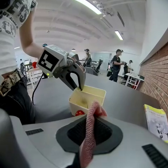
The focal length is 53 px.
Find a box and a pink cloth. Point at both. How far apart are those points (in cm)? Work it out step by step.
Box: at (90, 94), depth: about 21.2 cm
Pink cloth: at (89, 134), depth: about 7.3 cm
Gap across the image: about 5.2 cm
Depth gap = 21.2 - 7.3 = 13.9 cm
Straight-line distance = sqrt(gap across the image^2 + depth gap^2) = sqrt(5.2^2 + 13.9^2) = 14.8 cm
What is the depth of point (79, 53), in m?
4.96
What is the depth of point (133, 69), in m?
3.44
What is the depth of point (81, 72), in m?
0.19
